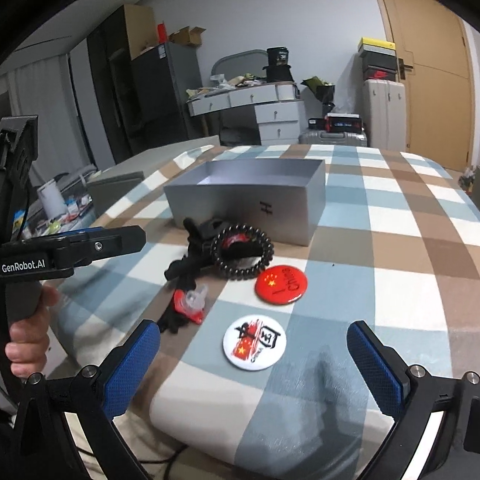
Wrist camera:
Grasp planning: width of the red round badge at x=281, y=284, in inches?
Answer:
1.7 inches.
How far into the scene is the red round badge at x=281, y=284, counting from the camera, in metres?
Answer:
0.182 metres.
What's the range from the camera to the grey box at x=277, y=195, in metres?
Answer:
0.202 metres.
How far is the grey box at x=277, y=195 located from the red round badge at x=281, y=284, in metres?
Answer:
0.080 metres.
